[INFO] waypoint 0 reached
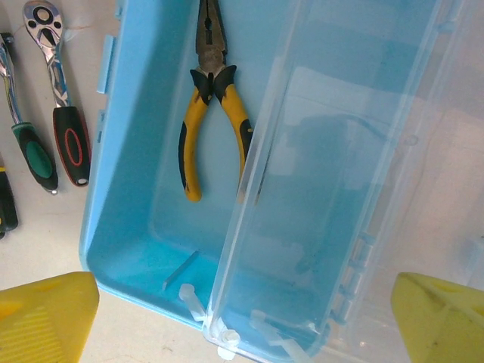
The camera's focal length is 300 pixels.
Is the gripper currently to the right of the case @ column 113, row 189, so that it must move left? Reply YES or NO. YES
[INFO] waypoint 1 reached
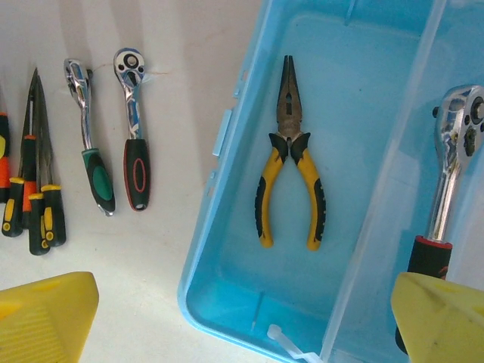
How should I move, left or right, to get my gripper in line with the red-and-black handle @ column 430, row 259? right
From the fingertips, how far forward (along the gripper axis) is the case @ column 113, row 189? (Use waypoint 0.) 9.9 centimetres
